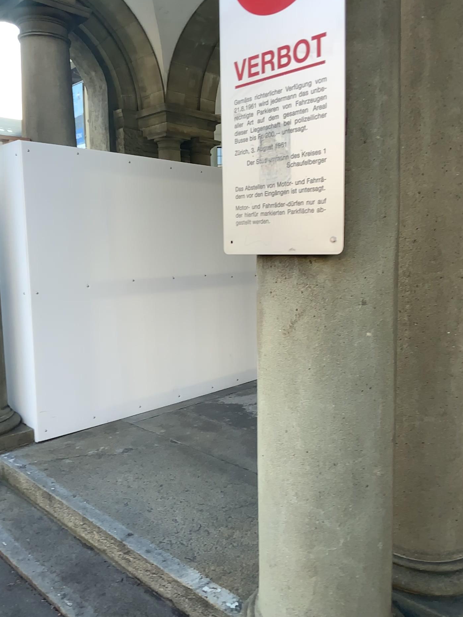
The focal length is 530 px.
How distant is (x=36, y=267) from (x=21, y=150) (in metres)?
0.81

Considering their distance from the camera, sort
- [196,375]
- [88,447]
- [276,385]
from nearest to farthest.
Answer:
1. [276,385]
2. [88,447]
3. [196,375]

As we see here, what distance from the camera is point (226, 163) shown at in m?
1.53

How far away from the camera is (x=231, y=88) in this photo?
1482 mm

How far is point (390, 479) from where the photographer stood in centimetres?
198

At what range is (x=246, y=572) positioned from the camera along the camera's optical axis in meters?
2.29

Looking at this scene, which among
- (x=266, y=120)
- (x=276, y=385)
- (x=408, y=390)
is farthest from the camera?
(x=408, y=390)

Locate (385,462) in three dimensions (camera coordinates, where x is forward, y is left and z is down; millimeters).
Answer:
(1479, -430, 429)

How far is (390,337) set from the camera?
150cm

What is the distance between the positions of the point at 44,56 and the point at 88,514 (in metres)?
3.10

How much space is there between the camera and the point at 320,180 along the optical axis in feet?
4.28

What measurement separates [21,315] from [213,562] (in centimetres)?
228

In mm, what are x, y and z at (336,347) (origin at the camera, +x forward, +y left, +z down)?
(1407, -277, 104)

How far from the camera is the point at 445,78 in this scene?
1.79 metres

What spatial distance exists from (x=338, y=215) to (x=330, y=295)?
21cm

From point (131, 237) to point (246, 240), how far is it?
2.92 meters

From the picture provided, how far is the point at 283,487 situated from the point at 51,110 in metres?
3.33

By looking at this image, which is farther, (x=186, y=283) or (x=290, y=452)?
(x=186, y=283)

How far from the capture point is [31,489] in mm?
3165

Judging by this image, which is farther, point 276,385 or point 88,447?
point 88,447

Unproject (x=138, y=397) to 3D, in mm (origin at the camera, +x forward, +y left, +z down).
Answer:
(4407, 770, 740)

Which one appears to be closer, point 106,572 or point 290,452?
point 290,452

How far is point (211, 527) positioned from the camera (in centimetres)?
264
